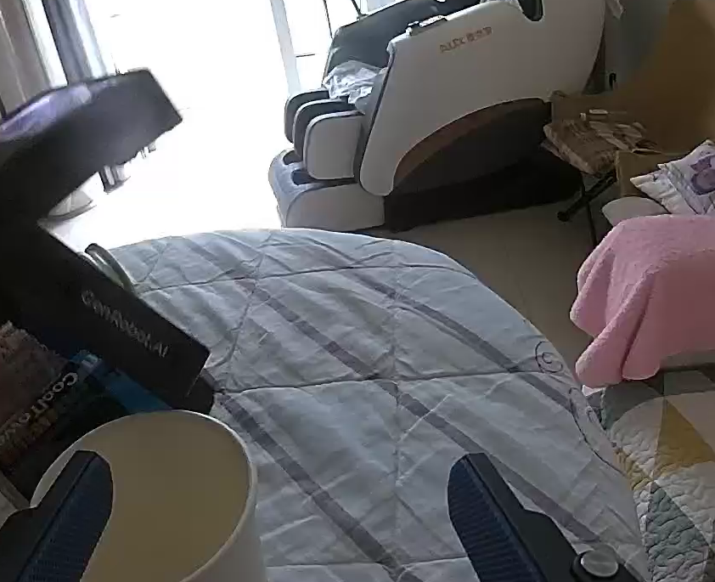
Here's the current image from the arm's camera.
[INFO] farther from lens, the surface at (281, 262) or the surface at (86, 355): surface at (281, 262)
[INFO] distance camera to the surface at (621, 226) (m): 0.7
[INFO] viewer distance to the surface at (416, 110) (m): 1.5
